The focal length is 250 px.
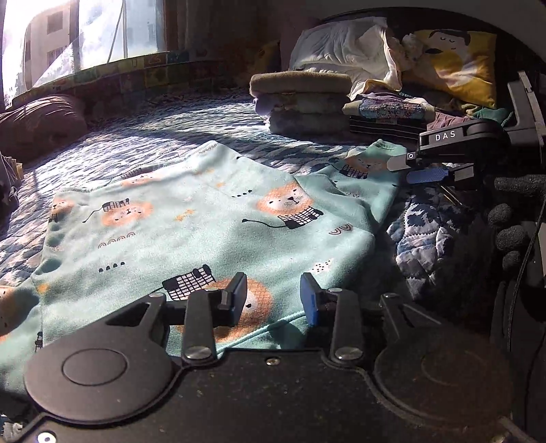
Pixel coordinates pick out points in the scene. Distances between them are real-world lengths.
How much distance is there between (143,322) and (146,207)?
0.251 meters

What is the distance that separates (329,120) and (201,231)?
1.468 ft

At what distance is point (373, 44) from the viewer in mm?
743

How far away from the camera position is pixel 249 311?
0.162 meters

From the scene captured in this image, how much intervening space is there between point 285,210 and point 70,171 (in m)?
0.574

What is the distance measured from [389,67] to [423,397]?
1003 mm

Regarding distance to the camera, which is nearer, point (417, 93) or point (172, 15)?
point (417, 93)

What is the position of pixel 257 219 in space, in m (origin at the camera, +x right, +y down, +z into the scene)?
(-0.017, 0.000, 0.249)

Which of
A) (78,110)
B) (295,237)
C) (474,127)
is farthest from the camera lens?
(78,110)

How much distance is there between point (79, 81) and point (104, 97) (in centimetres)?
24.5

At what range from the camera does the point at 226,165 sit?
37.6cm

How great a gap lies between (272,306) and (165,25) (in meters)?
2.020

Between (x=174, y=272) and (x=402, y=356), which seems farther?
(x=174, y=272)

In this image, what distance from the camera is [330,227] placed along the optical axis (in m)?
0.235

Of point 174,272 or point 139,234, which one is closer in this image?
point 174,272

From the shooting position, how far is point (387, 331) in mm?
73

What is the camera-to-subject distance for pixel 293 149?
0.468m

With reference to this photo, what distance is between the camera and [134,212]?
0.912 feet

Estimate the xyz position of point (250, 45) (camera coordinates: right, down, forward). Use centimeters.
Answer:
(-19.4, -140.2, 168.5)

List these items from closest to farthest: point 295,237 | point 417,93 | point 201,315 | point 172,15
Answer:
point 201,315 → point 295,237 → point 417,93 → point 172,15

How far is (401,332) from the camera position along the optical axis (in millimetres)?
65

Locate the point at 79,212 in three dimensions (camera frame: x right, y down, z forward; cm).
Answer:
(-26.4, -1.0, 26.9)

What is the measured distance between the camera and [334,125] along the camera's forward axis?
0.560 metres
